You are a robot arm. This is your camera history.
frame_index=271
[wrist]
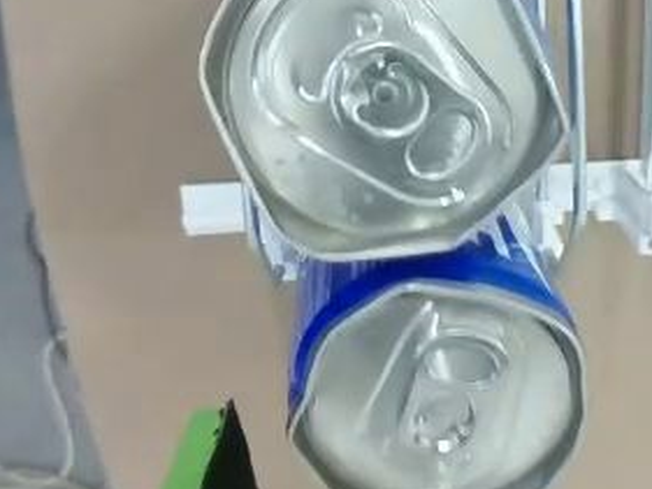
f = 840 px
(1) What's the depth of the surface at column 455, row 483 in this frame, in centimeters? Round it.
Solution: 14
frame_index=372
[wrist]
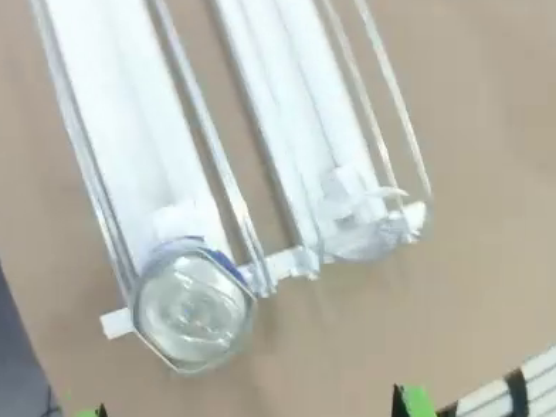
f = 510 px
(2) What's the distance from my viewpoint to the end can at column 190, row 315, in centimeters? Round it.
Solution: 21
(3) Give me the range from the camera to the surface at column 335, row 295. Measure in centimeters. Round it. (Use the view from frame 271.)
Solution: 14
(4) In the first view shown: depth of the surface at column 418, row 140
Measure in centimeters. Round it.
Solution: 12
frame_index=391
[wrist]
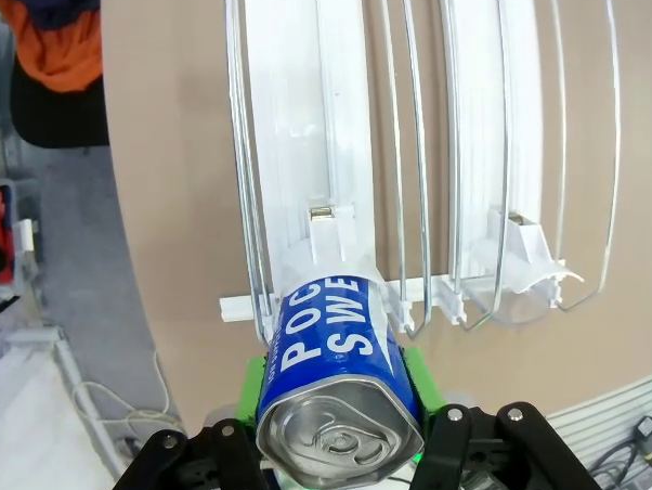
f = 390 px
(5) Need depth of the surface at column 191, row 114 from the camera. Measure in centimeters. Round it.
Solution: 21
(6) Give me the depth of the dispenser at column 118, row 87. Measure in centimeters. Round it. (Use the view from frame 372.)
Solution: 33
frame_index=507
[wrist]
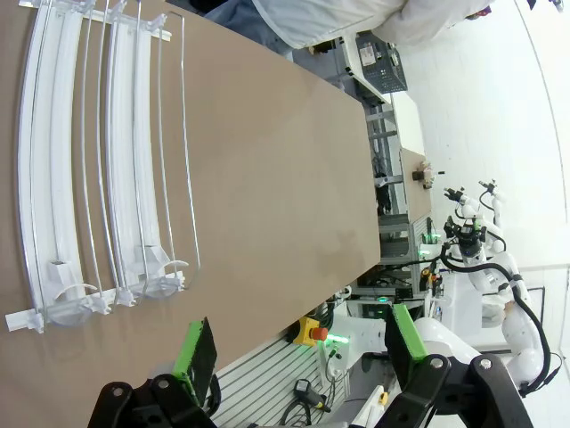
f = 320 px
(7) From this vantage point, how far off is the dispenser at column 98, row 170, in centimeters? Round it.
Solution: 33
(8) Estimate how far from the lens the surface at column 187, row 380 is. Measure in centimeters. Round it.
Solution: 10
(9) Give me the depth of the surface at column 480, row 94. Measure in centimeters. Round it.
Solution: 337
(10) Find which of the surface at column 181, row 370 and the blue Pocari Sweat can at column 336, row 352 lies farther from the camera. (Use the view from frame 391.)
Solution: surface at column 181, row 370
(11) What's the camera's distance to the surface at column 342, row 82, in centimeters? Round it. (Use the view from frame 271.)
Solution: 12
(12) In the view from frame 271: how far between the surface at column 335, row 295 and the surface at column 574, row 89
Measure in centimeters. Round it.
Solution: 15
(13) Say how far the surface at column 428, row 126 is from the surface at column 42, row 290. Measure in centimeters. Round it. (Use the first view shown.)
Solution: 130
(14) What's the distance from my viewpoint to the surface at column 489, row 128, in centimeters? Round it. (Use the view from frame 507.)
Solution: 341
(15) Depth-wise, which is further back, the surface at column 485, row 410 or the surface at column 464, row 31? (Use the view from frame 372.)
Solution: surface at column 485, row 410
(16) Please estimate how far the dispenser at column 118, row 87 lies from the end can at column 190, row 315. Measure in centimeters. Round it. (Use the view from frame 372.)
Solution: 19
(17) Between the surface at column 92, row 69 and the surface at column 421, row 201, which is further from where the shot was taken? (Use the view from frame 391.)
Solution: surface at column 92, row 69
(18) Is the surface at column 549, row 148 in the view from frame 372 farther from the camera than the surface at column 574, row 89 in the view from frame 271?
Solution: yes
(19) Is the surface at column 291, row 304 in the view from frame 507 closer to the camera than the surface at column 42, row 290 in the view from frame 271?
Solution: yes
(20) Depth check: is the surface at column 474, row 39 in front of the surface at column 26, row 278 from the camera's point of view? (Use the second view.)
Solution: no
